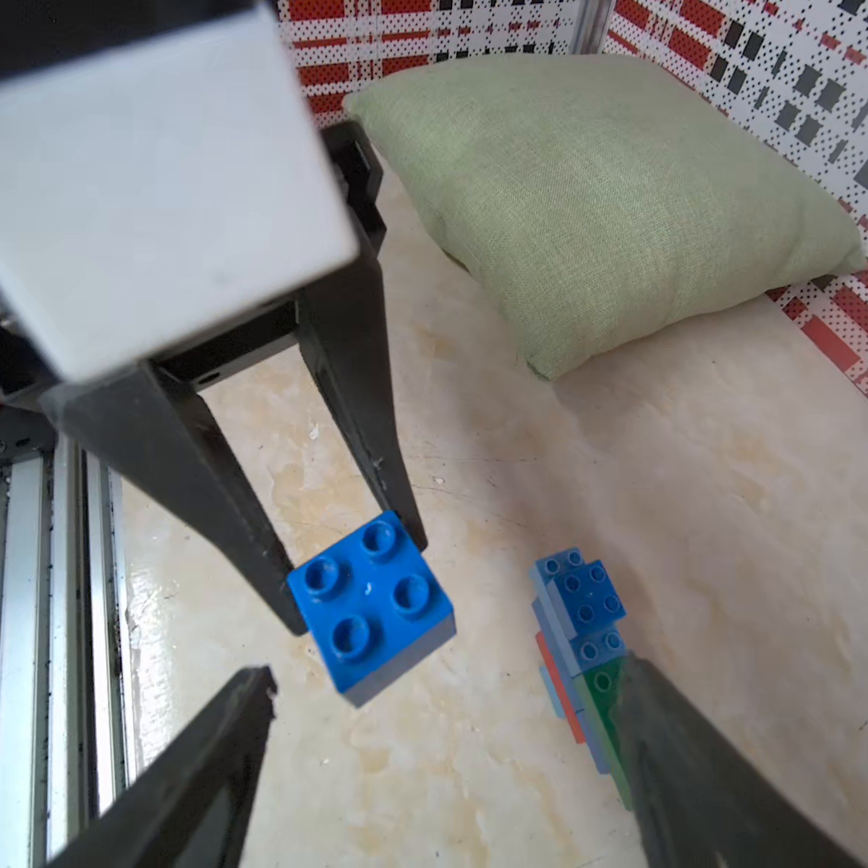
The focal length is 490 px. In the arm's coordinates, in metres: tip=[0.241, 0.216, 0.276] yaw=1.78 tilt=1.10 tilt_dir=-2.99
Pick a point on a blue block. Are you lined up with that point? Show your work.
Blue block: pixel (369, 594)
Going straight down, the gripper lands at: (392, 777)
Gap right in the image ≈ -0.016 m
Gap up in the image ≈ 0.026 m
Image right, in the arm's axes = (cos(yaw), sin(yaw)) = (cos(1.78), sin(1.78)) = (-0.208, 0.978)
Image up, in the arm's axes = (-sin(yaw), cos(yaw)) = (-0.978, -0.208)
Move = gap right × image right + gap up × image up = -0.016 × (-0.208, 0.978) + 0.026 × (-0.978, -0.208) = (-0.022, -0.021) m
Goal = tip + move = (0.241, 0.216) + (-0.022, -0.021) = (0.219, 0.195) m
Distance to move = √((-0.022)² + (-0.021)²) = 0.030 m
Lined up (within 0.02 m)? 0.030 ≥ 0.02, so no
